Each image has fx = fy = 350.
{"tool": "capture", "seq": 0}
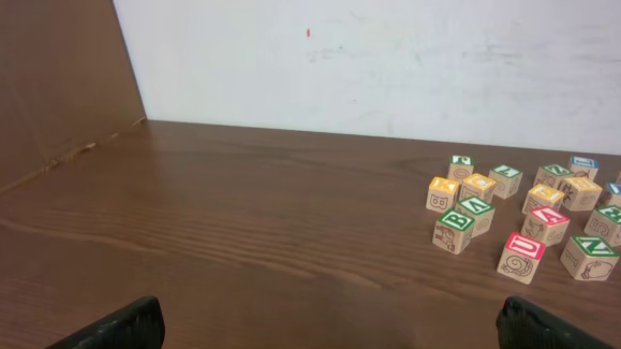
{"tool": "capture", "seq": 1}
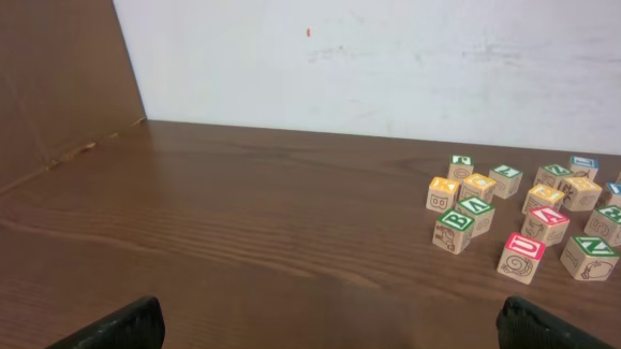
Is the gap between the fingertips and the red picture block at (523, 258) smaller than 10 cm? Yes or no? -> no
